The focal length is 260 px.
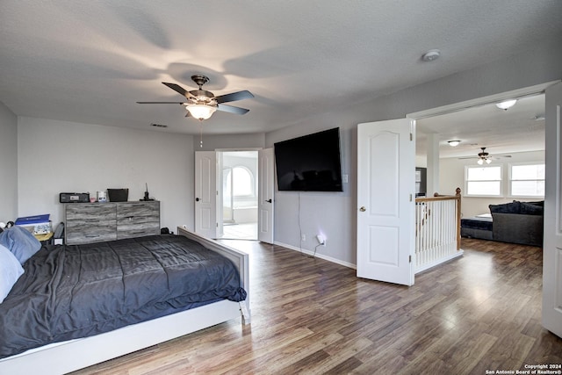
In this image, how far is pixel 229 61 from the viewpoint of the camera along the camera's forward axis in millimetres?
2471

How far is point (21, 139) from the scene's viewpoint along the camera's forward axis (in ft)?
14.2

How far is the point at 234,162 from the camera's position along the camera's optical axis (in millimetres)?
9445

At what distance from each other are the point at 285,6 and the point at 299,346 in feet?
8.03

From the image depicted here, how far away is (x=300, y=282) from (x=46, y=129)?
16.4 ft

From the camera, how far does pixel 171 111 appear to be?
162 inches

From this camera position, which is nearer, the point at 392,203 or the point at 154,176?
the point at 392,203

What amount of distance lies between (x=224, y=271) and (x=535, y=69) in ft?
10.5

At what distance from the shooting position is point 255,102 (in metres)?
3.67

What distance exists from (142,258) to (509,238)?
6.96m

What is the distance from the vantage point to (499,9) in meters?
1.78

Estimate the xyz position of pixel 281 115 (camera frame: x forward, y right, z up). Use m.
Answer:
(4.38, 0.01, 1.20)

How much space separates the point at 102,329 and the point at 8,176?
3687mm

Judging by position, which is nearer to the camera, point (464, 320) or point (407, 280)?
point (464, 320)

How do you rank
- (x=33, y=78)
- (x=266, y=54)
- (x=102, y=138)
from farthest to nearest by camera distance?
(x=102, y=138)
(x=33, y=78)
(x=266, y=54)

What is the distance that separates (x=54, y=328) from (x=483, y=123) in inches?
246

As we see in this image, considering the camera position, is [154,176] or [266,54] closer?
[266,54]

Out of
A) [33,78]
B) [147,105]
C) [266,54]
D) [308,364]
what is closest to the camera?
[308,364]

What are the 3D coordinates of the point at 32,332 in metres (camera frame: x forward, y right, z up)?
(1.54, -1.46, -0.85)

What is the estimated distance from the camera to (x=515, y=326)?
2.31 meters

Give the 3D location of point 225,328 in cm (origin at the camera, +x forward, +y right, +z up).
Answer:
(230, -49, -124)

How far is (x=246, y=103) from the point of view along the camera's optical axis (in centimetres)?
372

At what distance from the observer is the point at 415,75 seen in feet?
9.37
